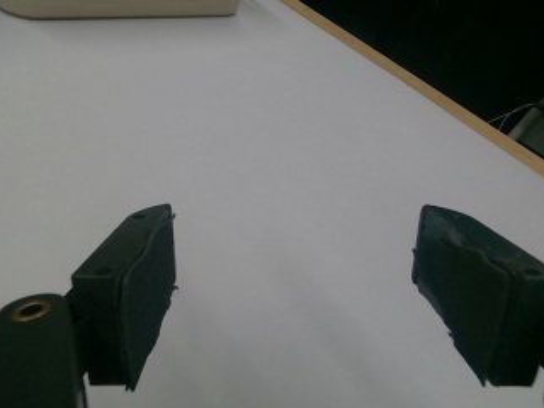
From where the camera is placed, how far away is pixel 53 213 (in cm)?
18.3

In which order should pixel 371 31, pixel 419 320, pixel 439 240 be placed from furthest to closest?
1. pixel 371 31
2. pixel 419 320
3. pixel 439 240

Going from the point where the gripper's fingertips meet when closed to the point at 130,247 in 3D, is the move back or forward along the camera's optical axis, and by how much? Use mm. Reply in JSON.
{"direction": "back", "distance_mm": 37}

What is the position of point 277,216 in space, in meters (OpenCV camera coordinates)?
(0.004, 0.008, 0.227)

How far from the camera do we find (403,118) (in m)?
0.369

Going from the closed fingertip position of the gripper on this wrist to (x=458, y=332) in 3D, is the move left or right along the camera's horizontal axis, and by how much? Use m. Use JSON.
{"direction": "right", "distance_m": 0.036}

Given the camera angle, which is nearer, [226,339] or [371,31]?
[226,339]

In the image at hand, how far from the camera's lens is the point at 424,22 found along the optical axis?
140.6cm

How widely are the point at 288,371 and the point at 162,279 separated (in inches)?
3.96

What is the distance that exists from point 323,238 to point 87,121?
169mm

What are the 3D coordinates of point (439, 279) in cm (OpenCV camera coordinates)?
(4.1, 1.8, 9.1)

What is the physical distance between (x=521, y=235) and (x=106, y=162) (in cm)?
30.1

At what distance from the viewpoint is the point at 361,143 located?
31.3cm

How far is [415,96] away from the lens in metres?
0.417

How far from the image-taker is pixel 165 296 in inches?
3.47

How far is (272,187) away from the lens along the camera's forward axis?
24.3 centimetres

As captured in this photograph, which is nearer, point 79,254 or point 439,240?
point 439,240

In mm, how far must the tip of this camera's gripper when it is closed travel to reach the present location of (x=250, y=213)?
111

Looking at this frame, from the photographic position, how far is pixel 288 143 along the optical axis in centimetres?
28.3

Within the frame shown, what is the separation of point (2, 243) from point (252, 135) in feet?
0.564

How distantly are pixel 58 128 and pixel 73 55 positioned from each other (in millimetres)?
95

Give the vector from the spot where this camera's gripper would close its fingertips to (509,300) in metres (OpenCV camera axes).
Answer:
(0.038, 0.011, -0.044)

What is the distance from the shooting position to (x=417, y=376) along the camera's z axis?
0.588 feet

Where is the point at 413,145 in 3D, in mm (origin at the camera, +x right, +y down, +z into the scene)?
(128, -53, 337)

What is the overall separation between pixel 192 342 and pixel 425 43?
5.364ft

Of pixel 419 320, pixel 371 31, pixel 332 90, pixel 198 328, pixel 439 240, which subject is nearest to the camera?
pixel 439 240
